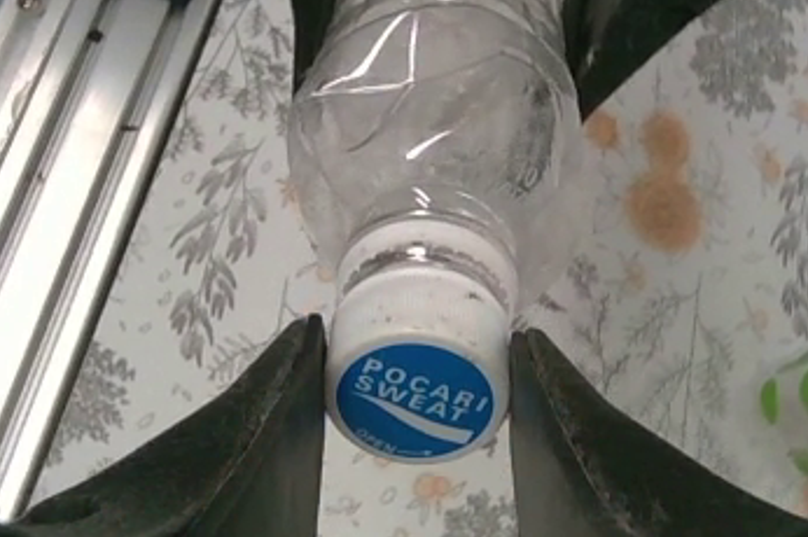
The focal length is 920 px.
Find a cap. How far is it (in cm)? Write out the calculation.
Position in the image: (416, 349)
Endpoints: (414, 461), (424, 221)
Span in pixels = sqrt((424 - 414)**2 + (461 - 221)**2) = 240 px
Real span ~ 3.8 cm
Distance = focal length * real span / span in pixels = 920 * 3.8 / 240 = 14.6 cm
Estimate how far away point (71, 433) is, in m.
0.386
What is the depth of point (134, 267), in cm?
41.1
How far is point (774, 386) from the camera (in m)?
0.451
